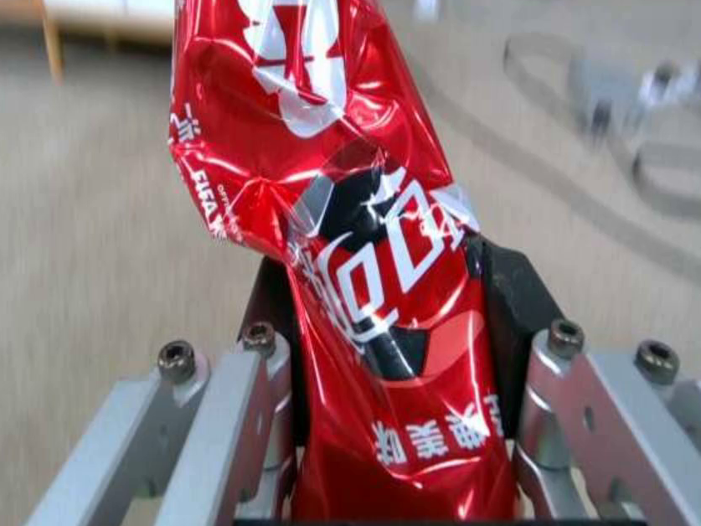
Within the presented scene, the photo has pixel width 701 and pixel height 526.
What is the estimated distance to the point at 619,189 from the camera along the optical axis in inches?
33.18

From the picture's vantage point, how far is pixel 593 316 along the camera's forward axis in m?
0.610

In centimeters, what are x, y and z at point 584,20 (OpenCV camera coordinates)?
(99.6, -77.7, 171.9)

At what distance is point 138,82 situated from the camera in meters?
1.241

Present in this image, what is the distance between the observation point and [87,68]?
1.318 meters

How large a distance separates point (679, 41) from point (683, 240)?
1170mm

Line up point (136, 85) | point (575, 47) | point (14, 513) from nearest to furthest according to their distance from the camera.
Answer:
1. point (14, 513)
2. point (136, 85)
3. point (575, 47)

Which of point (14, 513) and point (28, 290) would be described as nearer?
point (14, 513)

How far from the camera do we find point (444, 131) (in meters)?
1.021

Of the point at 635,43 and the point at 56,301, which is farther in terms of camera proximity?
the point at 635,43

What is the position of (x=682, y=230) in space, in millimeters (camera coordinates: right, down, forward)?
(612, -45, 747)

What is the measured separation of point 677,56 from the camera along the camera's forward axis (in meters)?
1.397

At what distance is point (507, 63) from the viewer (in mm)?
1352

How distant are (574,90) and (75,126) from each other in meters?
1.382

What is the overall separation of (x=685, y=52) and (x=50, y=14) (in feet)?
6.471

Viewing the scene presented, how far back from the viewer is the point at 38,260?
2.279 feet

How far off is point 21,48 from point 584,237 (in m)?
1.752

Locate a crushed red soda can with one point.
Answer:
[350,228]
